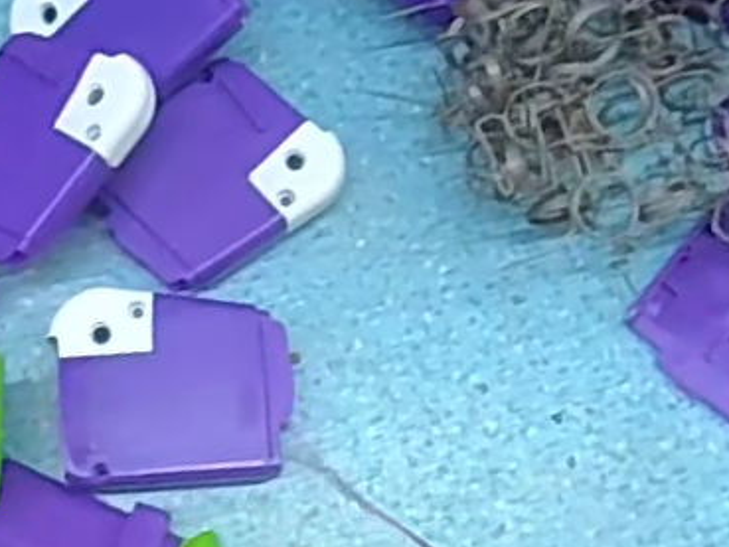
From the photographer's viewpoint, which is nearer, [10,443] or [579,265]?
[10,443]

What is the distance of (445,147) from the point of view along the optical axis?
33.6cm

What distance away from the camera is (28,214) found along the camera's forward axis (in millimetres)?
286

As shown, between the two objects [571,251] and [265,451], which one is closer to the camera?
[265,451]

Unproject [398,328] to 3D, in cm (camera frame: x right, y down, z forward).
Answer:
(0.9, 1.5, 31.9)

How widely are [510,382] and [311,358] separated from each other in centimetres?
5.5

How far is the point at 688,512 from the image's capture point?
31.4cm

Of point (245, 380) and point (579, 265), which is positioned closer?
point (245, 380)

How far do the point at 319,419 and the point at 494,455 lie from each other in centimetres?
4.8

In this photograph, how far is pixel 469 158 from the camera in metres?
0.335

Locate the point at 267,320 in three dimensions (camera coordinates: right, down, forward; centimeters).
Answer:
(-2.6, 1.3, 30.6)

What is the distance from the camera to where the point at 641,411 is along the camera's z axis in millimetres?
320

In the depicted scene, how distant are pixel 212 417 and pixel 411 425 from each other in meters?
0.054

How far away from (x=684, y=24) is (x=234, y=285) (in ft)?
0.487

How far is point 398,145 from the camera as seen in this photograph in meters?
0.335

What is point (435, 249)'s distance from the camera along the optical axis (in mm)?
328

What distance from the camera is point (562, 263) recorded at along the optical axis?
0.330 m

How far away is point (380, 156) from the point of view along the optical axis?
0.334 m

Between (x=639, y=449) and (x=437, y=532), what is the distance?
0.195 feet

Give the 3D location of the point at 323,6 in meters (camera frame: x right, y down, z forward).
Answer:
(-0.013, -0.081, 0.346)
